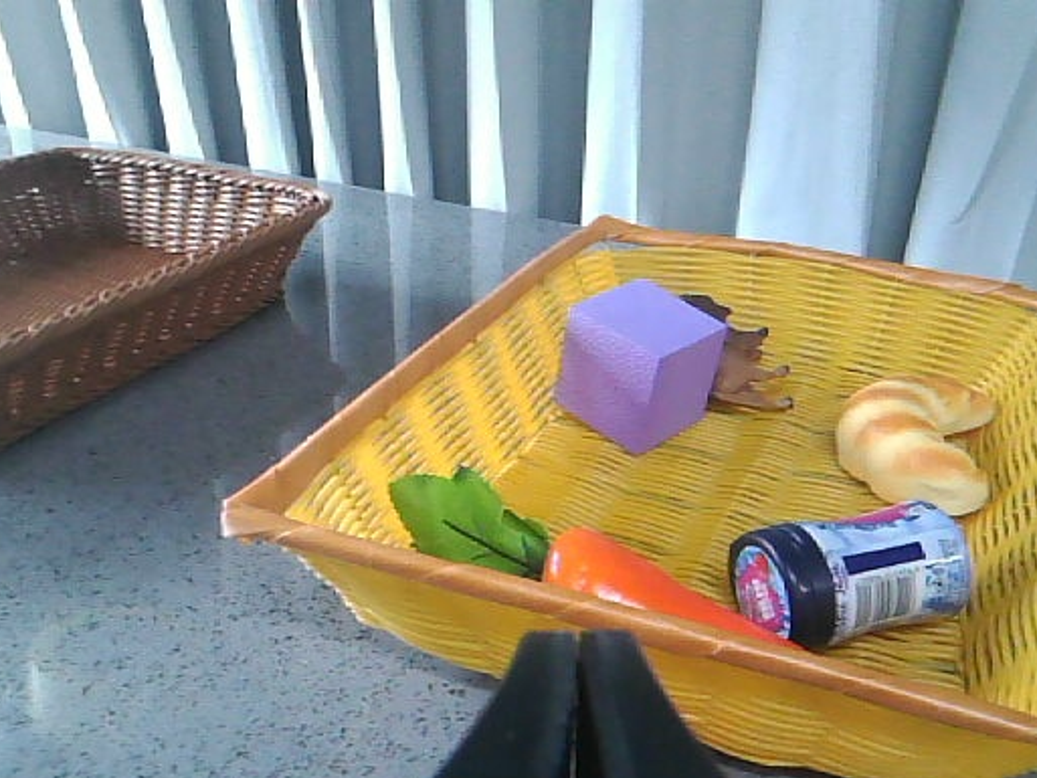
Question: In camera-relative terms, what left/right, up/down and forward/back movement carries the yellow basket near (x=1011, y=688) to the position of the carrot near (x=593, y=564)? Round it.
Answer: 14 cm left, 4 cm up, 1 cm forward

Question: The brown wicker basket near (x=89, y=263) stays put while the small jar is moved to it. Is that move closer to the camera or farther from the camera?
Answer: farther

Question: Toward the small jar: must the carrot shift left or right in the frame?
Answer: right

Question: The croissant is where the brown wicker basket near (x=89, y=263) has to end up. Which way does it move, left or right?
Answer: right

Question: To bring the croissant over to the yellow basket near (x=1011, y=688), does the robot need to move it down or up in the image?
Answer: down

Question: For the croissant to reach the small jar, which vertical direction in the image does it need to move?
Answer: down

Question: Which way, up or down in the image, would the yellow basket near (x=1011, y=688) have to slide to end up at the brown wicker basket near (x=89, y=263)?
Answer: up

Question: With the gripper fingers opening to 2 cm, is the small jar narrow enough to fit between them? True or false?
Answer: false

